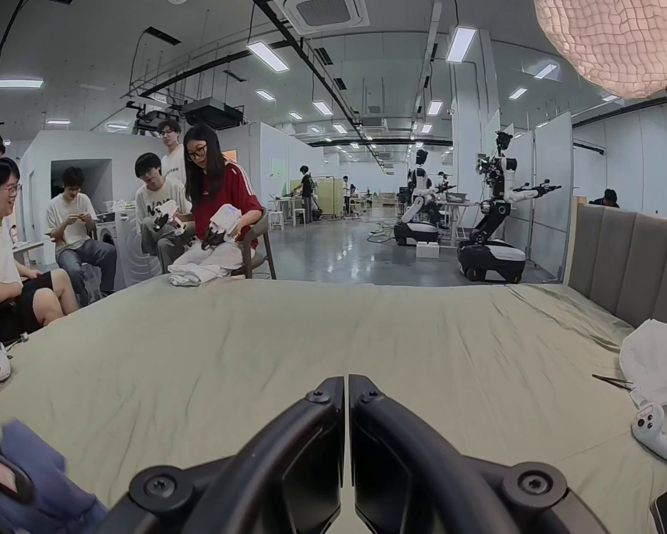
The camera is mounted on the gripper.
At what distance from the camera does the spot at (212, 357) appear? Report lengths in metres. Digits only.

0.54

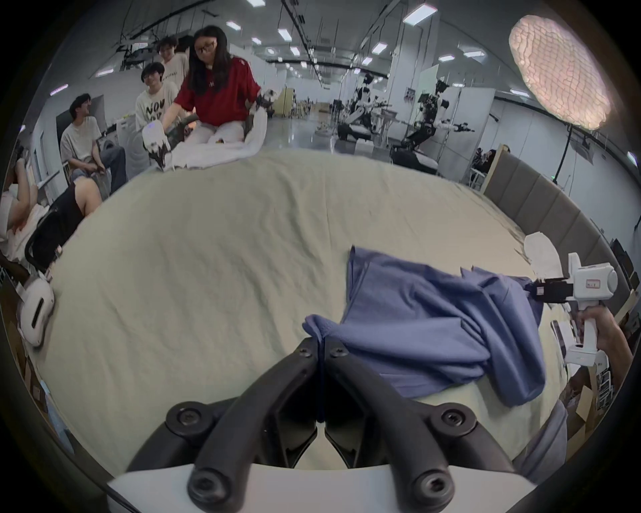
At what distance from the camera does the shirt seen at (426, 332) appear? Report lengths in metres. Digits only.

0.21

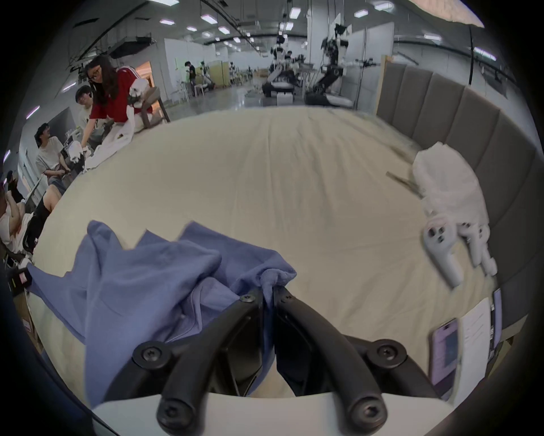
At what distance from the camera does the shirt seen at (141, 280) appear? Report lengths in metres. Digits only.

0.15

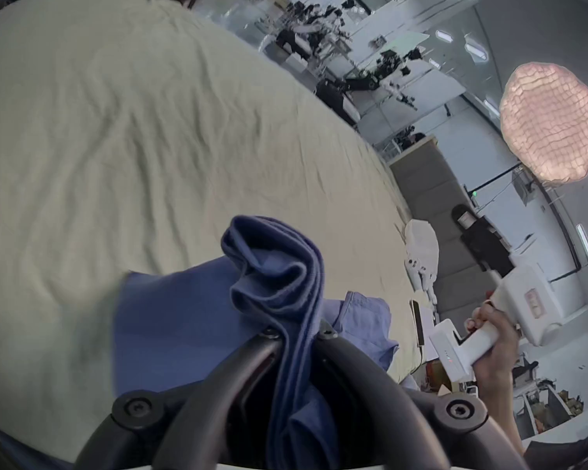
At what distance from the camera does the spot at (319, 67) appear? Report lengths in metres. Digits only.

3.12

